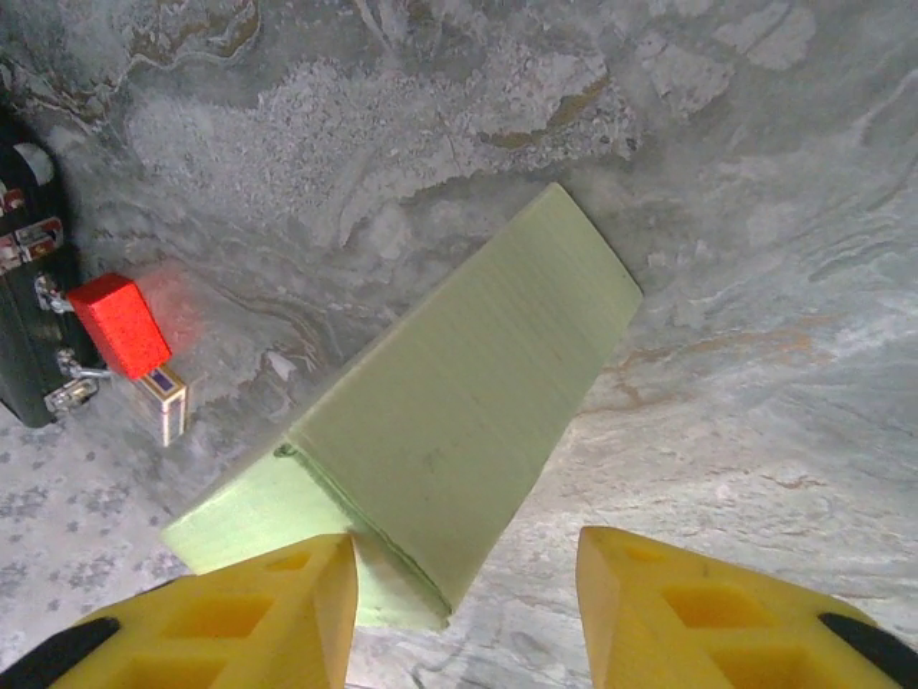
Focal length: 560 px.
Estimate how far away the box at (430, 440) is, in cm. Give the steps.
Physical span ~ 4.1 cm
Edges: (356, 357), (506, 525)
Span in the image = sqrt((506 - 356)**2 + (525 - 357)**2) = 225 px
Depth = focal length * physical span / span in the image = 560 * 4.1 / 225 = 10.2 cm
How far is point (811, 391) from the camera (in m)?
0.143
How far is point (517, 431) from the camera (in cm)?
11.1
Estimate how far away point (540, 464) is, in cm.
11.3
